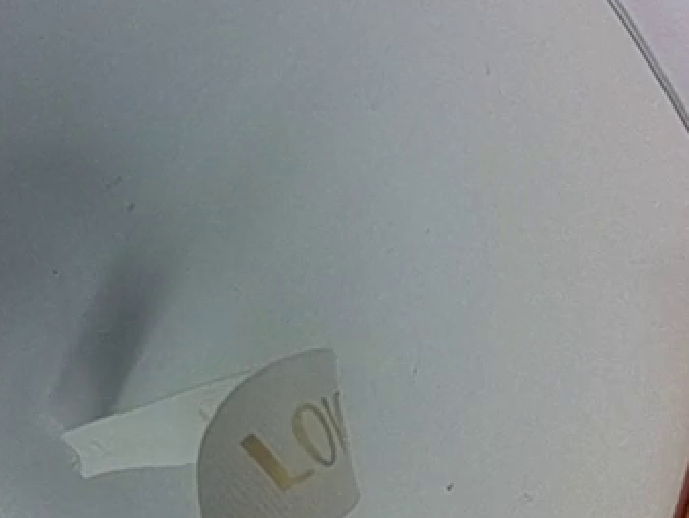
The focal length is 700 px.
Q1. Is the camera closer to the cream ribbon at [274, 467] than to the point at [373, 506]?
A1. yes

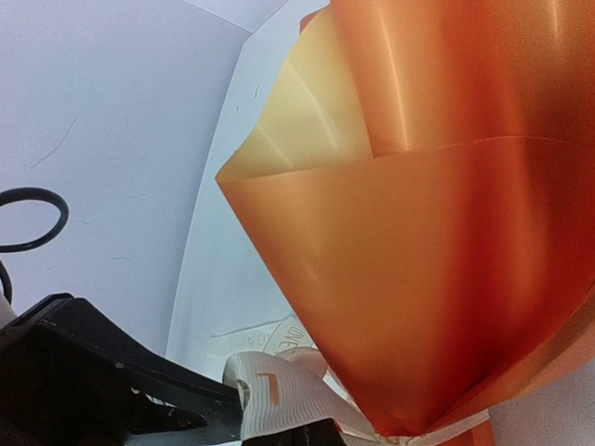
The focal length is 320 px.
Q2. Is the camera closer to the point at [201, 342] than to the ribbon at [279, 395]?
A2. no

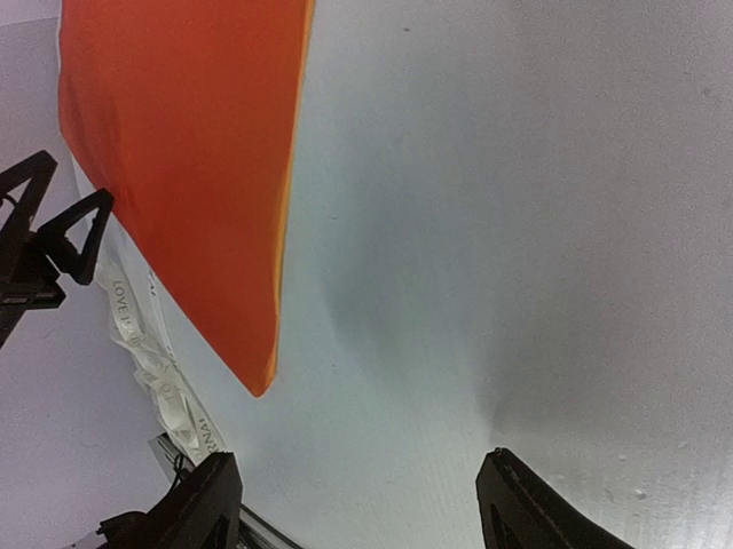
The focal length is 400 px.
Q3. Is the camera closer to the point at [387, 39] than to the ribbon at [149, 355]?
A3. yes

